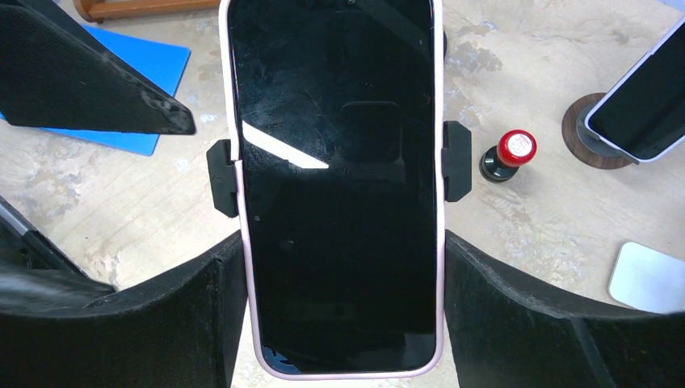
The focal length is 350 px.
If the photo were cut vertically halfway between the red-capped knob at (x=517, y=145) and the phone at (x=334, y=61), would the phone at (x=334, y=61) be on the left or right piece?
left
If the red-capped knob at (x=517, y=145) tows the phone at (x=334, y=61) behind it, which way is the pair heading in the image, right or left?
right
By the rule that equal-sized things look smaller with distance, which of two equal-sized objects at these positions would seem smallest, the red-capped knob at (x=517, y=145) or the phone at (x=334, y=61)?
the red-capped knob
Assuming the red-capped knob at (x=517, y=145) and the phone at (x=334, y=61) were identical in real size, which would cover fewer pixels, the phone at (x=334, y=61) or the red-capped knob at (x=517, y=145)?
the red-capped knob
